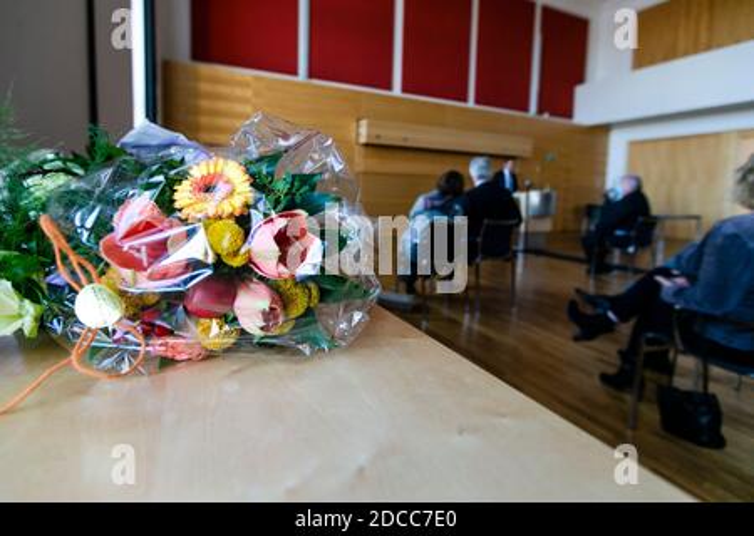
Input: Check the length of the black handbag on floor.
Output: About 0.35 m
